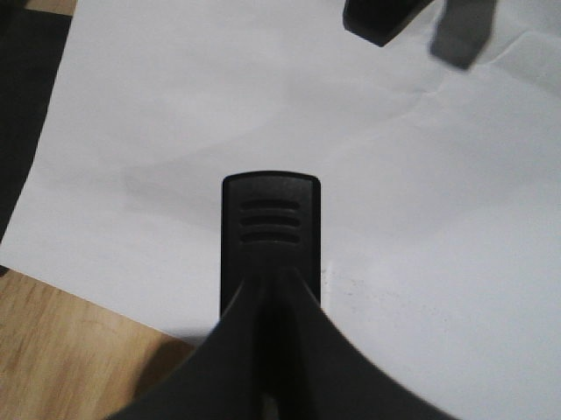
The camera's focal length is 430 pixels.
> distance point <243, 97> and point <480, 378>
Use metres. Round it.
0.19 metres
> Depth check: which is nearer the camera, point <243, 97> or point <480, 378>?
point <480, 378>
> Depth estimate for point <154, 346>, please. Use metres. Round it.
0.21 metres
> Where along the depth axis is point <15, 130>, counting from the camera (metres)? Round it.
0.27 metres
> Give the 3D distance separating point <15, 130> and point <69, 257>. Use metres. Round it.
0.09 metres
> i need the depth for point <371, 30>
Use metres. Round it.
0.18 metres
> Could you work out the distance between point <154, 346> and point <32, 366> (metres)? Round it.
0.06 metres
> What's the camera depth reading for point <32, 366> (metres)? Round it.
0.21 metres
